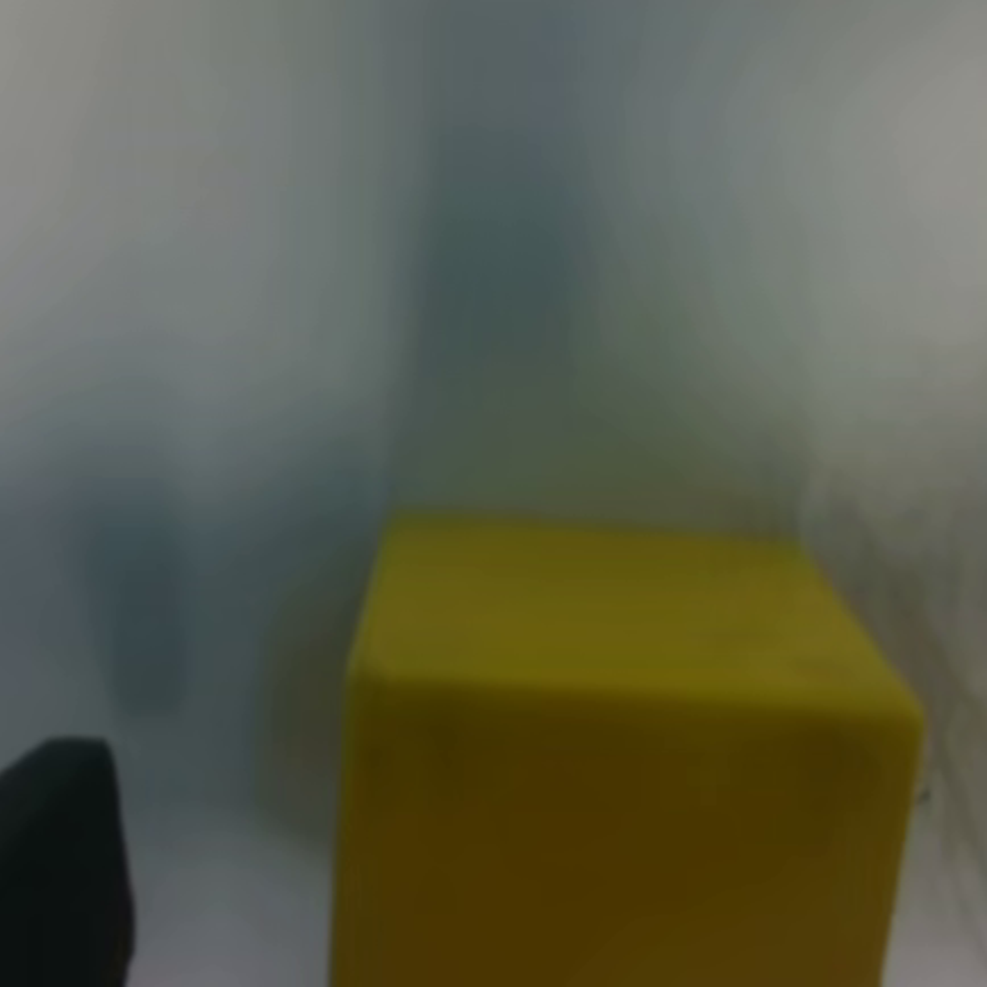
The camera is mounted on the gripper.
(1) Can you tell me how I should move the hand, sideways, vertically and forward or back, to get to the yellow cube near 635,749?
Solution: Right: 3 millimeters, up: 15 millimeters, back: 16 millimeters.
